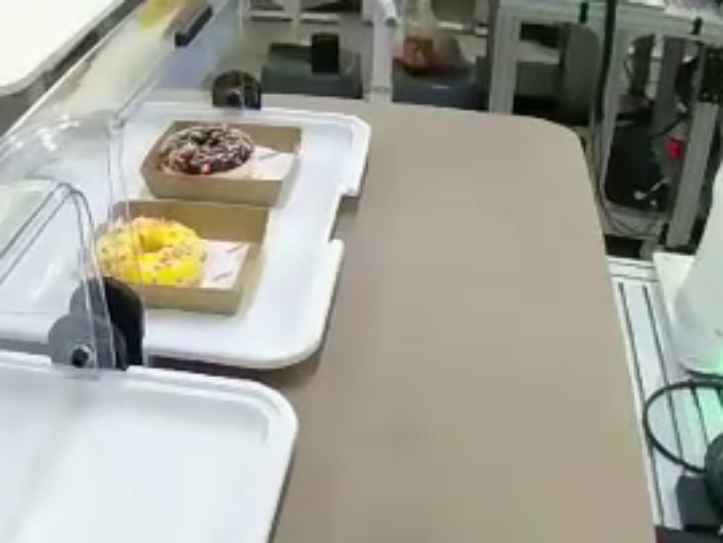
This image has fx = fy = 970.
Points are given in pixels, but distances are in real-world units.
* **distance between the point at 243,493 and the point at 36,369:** 18.4 centimetres
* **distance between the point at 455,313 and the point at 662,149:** 236.0 centimetres
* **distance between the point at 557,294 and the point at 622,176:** 209.3 centimetres
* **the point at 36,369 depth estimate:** 66.0 centimetres
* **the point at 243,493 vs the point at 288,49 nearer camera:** the point at 243,493
